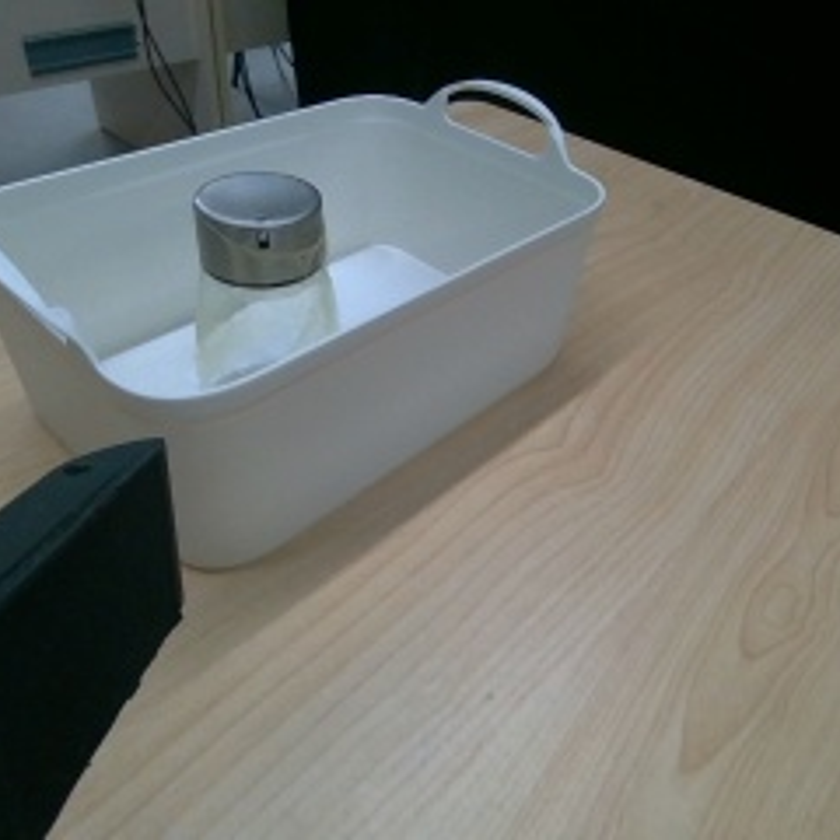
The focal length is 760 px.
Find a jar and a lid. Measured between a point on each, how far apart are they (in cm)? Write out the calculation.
Jar: pixel (267, 299), depth ≈ 30.5 cm
Lid: pixel (257, 208), depth ≈ 29.4 cm
Difference in the image plane ≈ 3.4 cm
Depth difference = 30.5 - 29.4 = 1.1 cm
Straight-line distance = √(difference in the image plane² + depth difference²) = √(3.4² + 1.1²) = 3.6 cm
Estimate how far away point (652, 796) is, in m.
0.246
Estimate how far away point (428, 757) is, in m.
0.250
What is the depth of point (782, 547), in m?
0.331
